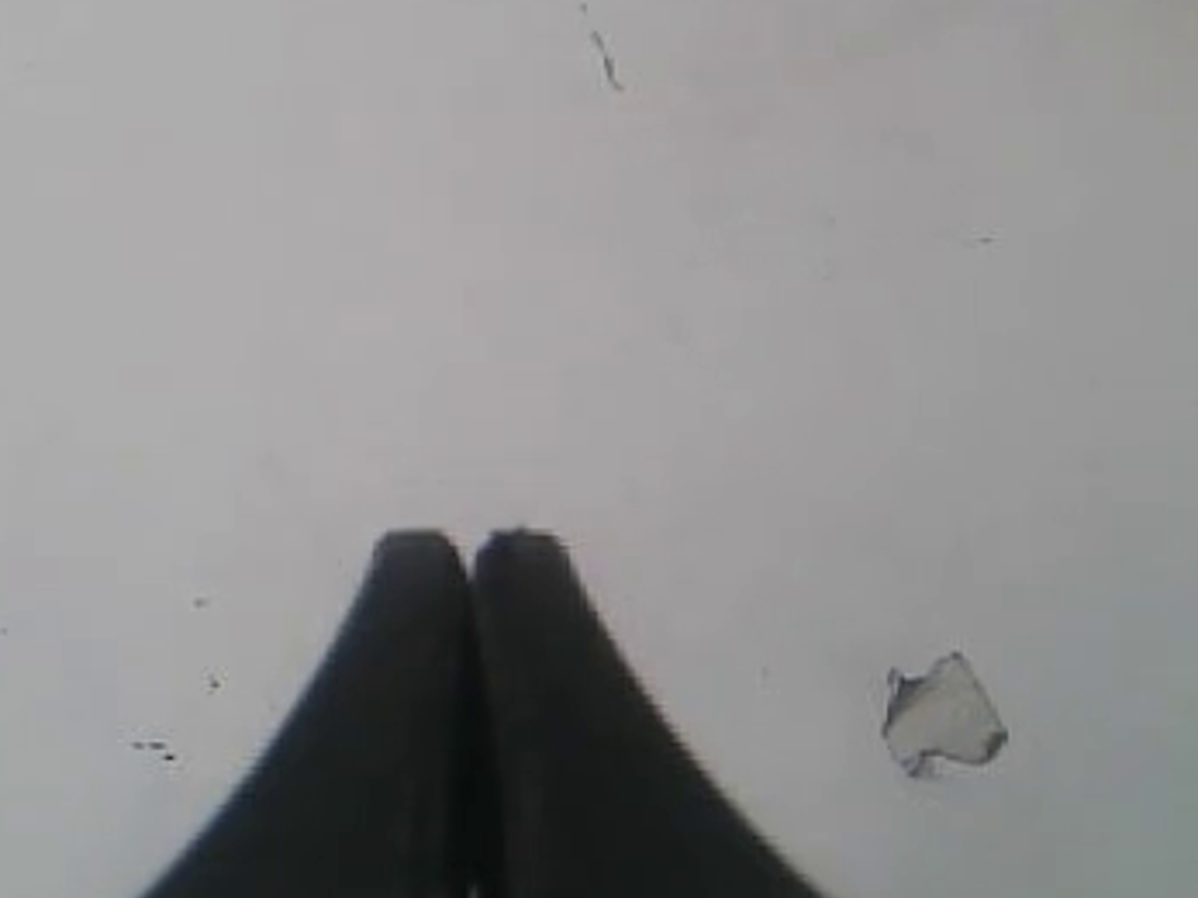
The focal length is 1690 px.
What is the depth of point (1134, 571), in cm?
31.2
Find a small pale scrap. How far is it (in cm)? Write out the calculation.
Location: (944, 713)
Endpoints: (886, 734), (989, 702)
Size in the image = sqrt((989 - 886)^2 + (734 - 702)^2) = 108 px
True size: about 1.9 cm
Depth = focal length * true size / size in the image = 1690 * 1.9 / 108 = 29.7 cm
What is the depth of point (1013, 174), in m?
0.40
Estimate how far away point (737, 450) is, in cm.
34.5
